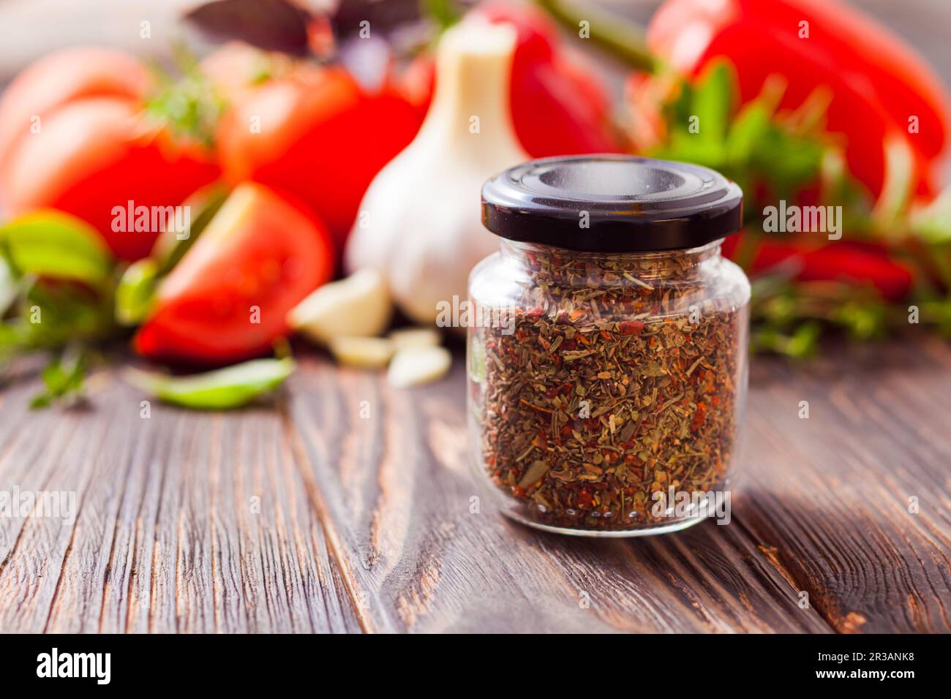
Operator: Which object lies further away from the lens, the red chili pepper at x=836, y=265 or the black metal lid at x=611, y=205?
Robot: red chili pepper
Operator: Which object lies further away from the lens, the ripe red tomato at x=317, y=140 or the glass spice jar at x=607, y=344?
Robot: ripe red tomato
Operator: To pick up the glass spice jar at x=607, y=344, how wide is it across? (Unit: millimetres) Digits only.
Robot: 56
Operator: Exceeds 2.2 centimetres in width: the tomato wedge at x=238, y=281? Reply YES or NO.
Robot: YES.
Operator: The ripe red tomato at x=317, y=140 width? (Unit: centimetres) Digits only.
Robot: 5.6
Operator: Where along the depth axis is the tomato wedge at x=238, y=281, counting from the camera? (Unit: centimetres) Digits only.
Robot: 43.5
